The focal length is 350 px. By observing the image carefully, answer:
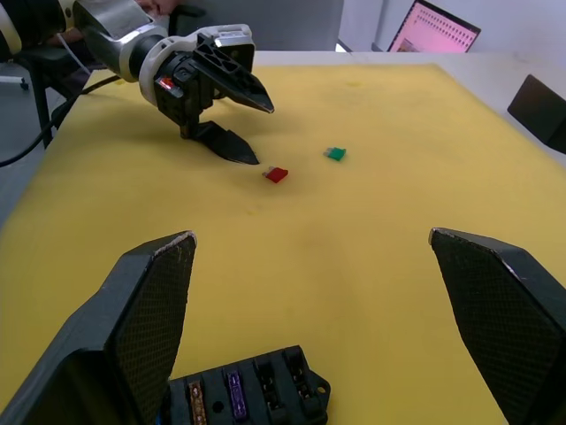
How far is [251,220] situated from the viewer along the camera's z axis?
0.943 feet

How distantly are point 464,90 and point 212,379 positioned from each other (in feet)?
1.874

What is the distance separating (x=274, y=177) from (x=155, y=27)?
191 millimetres

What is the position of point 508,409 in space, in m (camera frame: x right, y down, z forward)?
(0.046, 0.040, 0.070)

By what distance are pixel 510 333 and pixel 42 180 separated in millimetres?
355

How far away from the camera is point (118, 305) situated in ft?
0.203

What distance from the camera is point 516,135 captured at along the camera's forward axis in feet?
1.514

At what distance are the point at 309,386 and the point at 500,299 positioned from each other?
0.408 feet

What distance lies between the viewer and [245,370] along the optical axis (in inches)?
6.90

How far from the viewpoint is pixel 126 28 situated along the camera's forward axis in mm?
328

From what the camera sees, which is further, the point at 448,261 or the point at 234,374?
the point at 234,374

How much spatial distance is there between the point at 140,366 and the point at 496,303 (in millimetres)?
74

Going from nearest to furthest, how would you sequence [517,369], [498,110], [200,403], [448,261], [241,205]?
[517,369] < [448,261] < [200,403] < [241,205] < [498,110]

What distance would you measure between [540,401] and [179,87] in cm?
32.2

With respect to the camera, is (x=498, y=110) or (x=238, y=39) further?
(x=498, y=110)

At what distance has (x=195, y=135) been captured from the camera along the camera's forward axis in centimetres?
36.0

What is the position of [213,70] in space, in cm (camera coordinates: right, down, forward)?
(-6.3, -12.8, 31.3)

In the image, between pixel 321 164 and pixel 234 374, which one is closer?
pixel 234 374

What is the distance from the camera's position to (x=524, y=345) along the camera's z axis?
0.065 metres

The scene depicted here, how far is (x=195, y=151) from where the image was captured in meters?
0.353

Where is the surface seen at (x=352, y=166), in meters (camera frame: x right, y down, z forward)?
(0.072, -0.047, 0.360)

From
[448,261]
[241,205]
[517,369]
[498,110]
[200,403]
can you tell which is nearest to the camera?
[517,369]

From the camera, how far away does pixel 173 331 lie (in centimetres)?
8.4
